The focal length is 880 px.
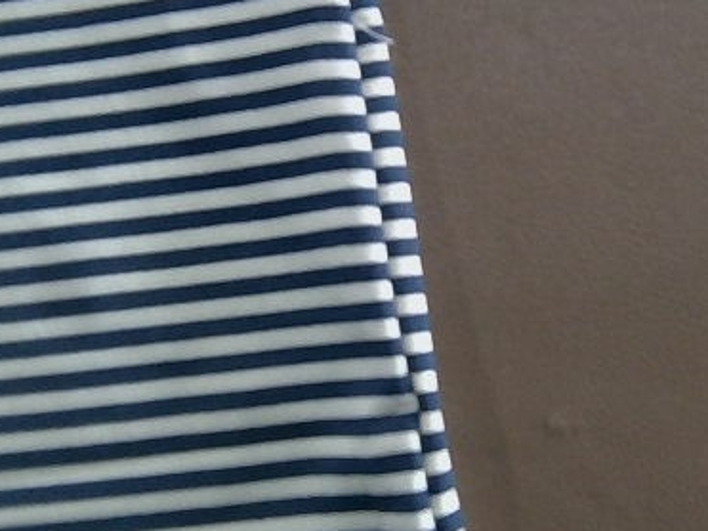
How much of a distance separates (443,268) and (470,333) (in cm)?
1.2

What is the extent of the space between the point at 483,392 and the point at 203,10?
0.279 feet

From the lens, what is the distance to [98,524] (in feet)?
0.512

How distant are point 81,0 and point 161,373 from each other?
0.070 meters

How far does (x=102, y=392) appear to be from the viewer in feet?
0.519

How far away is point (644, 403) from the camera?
0.492ft

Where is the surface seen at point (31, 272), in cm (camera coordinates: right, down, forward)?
(-5.7, 0.1, 16.2)

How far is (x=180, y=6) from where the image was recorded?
0.532ft

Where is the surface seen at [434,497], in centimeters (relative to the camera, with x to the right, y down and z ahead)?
(1.4, 3.9, 14.9)

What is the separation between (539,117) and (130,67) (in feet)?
0.244

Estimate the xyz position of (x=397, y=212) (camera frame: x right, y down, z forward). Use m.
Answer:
(0.008, -0.009, 0.155)

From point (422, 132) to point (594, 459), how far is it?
64 millimetres

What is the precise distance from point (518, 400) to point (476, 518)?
0.070 ft

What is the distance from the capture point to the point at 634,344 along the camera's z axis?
0.494ft

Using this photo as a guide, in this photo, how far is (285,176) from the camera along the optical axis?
0.513 ft

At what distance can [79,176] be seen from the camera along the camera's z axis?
0.162 meters

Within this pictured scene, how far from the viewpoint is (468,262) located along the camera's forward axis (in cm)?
15.5

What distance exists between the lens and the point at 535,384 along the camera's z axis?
15.2cm
